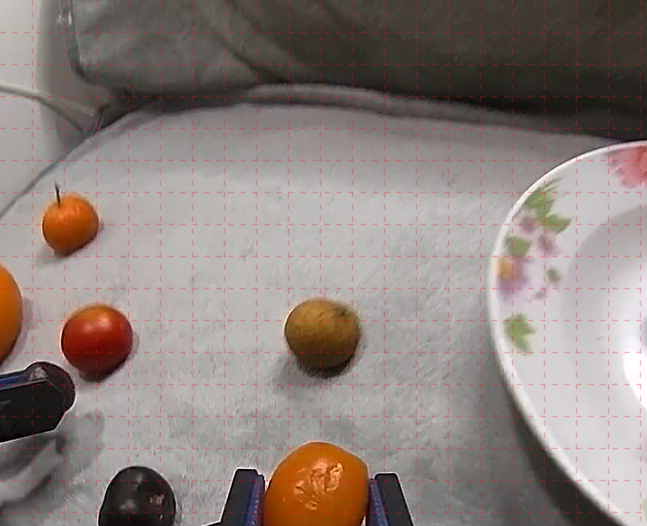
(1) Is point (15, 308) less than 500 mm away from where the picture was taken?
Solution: yes
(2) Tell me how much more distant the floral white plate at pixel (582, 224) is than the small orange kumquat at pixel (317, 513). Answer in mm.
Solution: 74 mm
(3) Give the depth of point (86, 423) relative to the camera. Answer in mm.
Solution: 198 mm
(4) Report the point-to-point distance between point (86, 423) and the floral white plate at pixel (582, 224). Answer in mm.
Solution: 212 mm
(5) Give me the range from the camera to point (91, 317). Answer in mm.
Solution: 218 mm
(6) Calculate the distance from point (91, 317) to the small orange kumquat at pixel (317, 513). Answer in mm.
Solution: 152 mm
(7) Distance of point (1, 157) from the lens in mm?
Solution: 400 mm
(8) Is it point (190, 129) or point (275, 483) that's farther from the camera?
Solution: point (190, 129)
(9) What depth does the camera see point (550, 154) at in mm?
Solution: 255 mm
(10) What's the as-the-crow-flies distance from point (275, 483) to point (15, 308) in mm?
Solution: 212 mm
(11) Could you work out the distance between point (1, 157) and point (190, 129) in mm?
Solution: 178 mm
